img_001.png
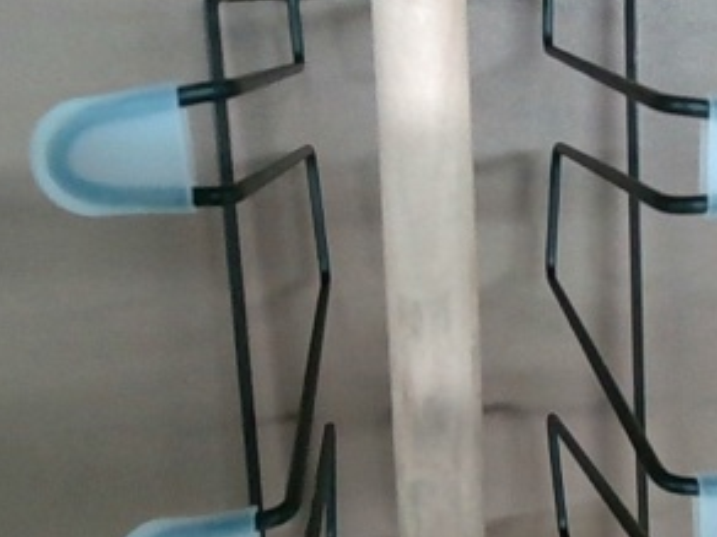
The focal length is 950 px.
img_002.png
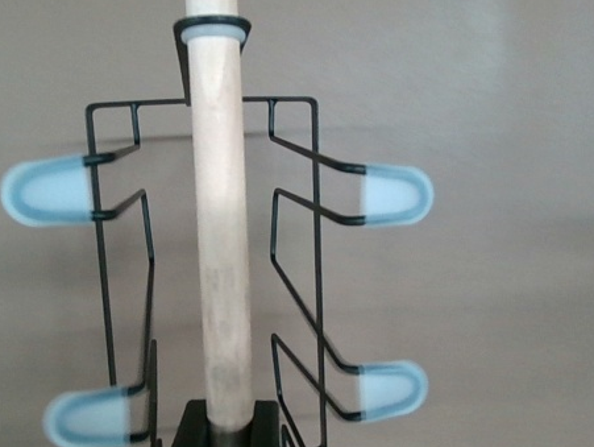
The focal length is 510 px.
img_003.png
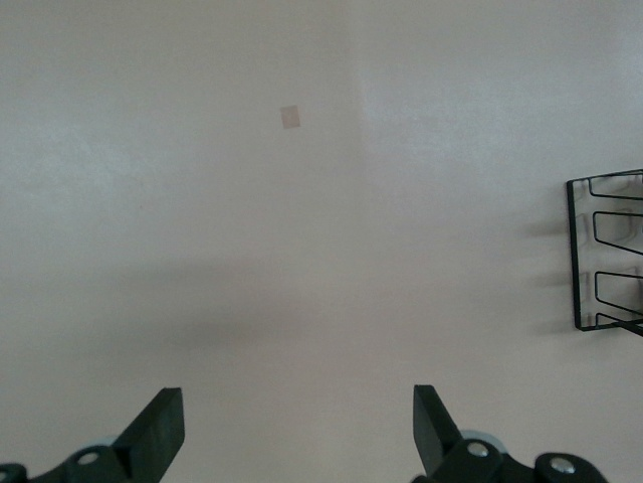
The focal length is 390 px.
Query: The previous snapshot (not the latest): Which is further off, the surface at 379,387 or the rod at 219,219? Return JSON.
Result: {"estimate": "surface at 379,387"}
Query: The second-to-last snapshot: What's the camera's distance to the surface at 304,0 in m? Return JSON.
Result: {"estimate_m": 0.396}
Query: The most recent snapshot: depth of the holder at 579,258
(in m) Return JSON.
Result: {"estimate_m": 0.572}
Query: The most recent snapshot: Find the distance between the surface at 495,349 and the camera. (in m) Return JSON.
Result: {"estimate_m": 0.592}
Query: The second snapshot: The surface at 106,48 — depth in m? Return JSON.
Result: {"estimate_m": 0.377}
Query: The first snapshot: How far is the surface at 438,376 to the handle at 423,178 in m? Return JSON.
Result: {"estimate_m": 0.029}
